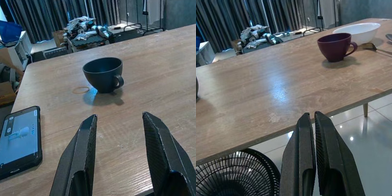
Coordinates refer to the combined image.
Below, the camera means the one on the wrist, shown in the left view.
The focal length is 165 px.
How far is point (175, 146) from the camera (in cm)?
7.3
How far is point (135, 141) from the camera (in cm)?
26.5
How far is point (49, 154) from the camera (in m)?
0.269
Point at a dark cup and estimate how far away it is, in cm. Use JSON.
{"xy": [102, 74], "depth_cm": 35.2}
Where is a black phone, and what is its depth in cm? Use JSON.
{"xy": [16, 141], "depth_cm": 28.8}
